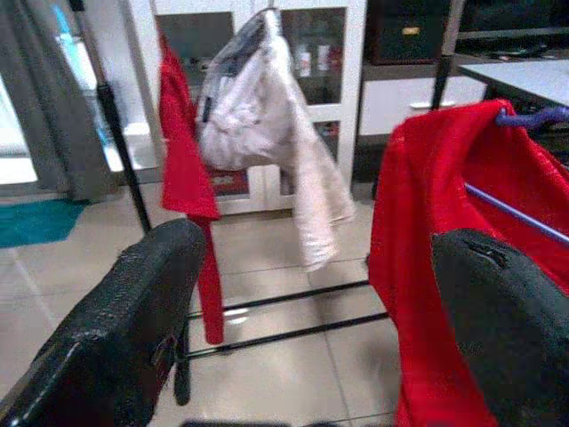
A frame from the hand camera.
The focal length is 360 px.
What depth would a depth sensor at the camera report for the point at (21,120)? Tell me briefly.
The point at (21,120) is at a depth of 130.7 cm.

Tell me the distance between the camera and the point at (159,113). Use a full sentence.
The point at (159,113) appears at a camera distance of 62.2 cm.

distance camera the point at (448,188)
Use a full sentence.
The camera is separated from the point at (448,188) by 32.6 cm.

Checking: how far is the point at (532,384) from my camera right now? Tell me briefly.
The scene depth at the point at (532,384) is 6.3 cm.

